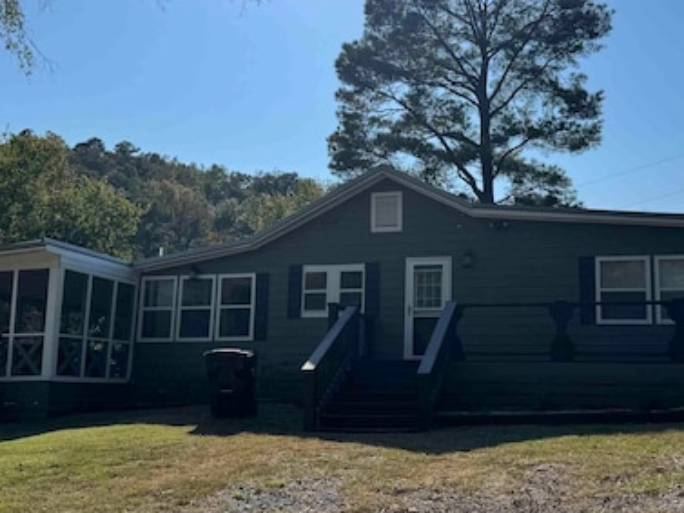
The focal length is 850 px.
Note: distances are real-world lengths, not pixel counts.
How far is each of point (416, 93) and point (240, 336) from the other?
14092mm

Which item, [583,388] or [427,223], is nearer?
[583,388]

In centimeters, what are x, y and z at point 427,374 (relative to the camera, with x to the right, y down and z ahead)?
(112, 155, 1108)

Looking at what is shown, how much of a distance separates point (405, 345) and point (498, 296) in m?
1.85

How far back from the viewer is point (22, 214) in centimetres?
2947

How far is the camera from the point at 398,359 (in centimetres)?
1460

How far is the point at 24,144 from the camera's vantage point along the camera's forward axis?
3045 centimetres

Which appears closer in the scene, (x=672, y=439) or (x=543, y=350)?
(x=672, y=439)

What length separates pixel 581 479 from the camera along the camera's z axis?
6.84m

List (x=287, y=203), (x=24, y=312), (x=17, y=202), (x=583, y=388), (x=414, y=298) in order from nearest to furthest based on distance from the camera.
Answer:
1. (x=583, y=388)
2. (x=414, y=298)
3. (x=24, y=312)
4. (x=17, y=202)
5. (x=287, y=203)

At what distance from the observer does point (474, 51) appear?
2740 centimetres

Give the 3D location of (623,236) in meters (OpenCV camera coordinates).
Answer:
(4.75, -0.34, 14.09)

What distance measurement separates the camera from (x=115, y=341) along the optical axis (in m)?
17.0

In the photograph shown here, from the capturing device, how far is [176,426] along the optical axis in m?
12.0

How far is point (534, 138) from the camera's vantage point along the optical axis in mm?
27200

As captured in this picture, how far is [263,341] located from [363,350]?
87.6 inches

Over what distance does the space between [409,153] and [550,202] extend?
4.85m

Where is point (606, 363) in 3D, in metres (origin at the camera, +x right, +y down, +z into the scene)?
(3.78, 1.52, 11.90)

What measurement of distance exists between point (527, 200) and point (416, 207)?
12.6 meters

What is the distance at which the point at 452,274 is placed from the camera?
14880 mm

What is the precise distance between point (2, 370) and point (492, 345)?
8.99 metres

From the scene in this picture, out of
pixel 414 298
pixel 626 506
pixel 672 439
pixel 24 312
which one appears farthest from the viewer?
pixel 24 312
